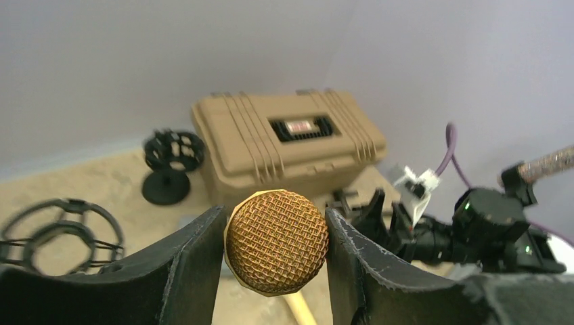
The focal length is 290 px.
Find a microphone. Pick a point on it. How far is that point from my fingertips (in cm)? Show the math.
Where the fingertips would meet: at (275, 212), depth ≈ 14.8 cm
Microphone: at (275, 235), depth ≈ 12.0 cm
Ahead = object depth - fingertip depth = 12.0 - 14.8 = -2.8 cm
Right of the fingertips ≈ 0.1 cm
Down from the fingertips ≈ 0.5 cm
Total distance = √(ahead² + right² + down²) = √((-2.8)² + 0.1² + 0.5²) = 2.8 cm
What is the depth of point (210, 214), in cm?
12.5
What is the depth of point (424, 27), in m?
0.761
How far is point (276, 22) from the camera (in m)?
0.752
